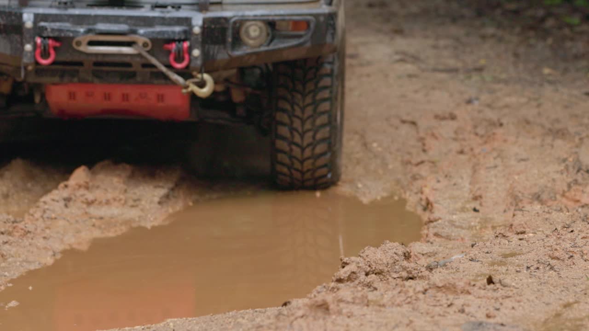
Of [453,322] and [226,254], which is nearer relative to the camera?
[453,322]

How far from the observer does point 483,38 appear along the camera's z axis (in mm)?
16875

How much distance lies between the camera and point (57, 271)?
24.8ft

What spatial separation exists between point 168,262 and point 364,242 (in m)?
1.04

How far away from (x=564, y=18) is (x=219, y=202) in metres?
9.24

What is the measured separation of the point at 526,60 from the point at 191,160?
5126 mm

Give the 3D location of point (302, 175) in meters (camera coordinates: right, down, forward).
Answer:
(0.04, 0.05, 9.73)

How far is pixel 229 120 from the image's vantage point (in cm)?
962

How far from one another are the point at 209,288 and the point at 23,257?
911 millimetres

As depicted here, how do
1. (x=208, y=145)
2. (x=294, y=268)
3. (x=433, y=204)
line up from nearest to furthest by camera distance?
(x=294, y=268) < (x=433, y=204) < (x=208, y=145)

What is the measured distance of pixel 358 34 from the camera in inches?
676

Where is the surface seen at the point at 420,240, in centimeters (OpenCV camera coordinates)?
(58, 34, 830)

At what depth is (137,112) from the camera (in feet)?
30.2

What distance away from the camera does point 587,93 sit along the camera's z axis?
1284 cm

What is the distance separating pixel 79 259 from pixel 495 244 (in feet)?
5.94

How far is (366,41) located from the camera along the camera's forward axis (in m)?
16.4

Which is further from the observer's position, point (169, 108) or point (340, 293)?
point (169, 108)

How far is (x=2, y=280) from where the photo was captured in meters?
7.24

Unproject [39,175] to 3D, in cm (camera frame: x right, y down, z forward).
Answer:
(-138, 5, 977)

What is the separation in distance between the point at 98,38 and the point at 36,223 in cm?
91

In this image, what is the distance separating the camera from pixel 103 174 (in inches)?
371

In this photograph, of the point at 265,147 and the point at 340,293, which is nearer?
the point at 340,293

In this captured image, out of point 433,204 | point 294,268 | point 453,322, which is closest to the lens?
point 453,322
